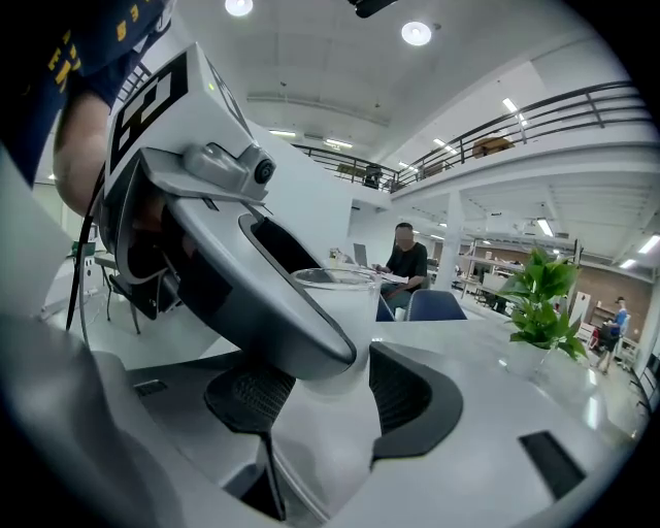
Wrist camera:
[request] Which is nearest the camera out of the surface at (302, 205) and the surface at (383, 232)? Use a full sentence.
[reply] Between the surface at (383, 232) and the surface at (302, 205), the nearer to the camera turns out to be the surface at (302, 205).
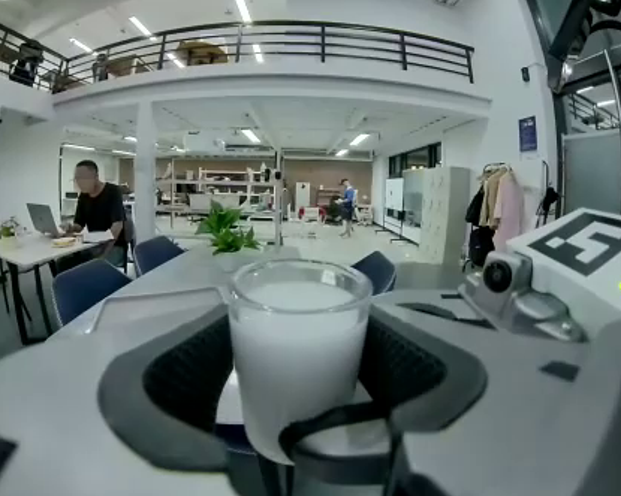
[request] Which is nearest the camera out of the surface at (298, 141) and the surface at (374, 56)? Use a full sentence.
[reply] Between the surface at (374, 56) and the surface at (298, 141), the nearer to the camera turns out to be the surface at (374, 56).
